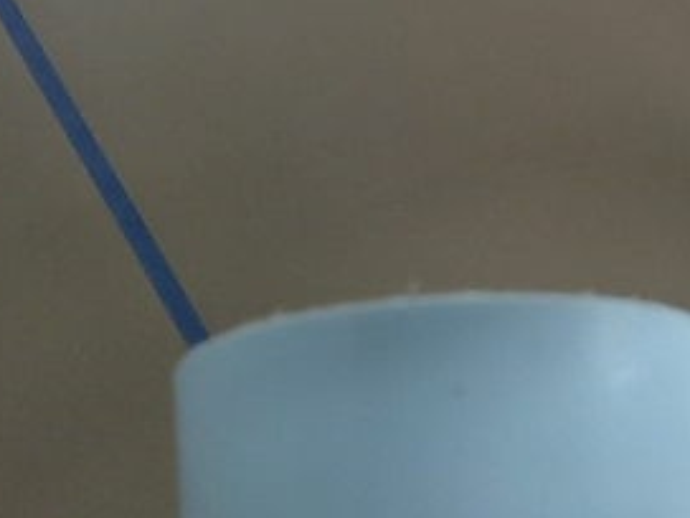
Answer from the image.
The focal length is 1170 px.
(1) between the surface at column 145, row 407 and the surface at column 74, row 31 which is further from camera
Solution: The surface at column 74, row 31
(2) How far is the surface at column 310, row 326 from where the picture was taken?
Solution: 12.0 cm
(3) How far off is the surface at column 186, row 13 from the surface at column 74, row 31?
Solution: 5.4 cm
